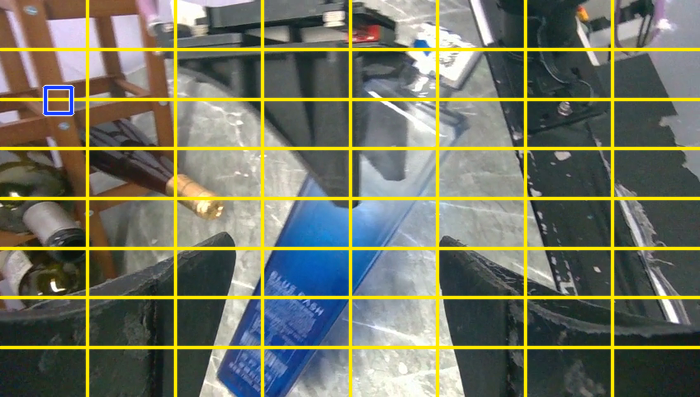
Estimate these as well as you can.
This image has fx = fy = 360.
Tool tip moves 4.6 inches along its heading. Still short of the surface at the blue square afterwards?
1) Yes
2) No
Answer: 1) Yes
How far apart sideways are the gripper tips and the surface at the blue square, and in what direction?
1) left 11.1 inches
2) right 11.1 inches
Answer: 1) left 11.1 inches
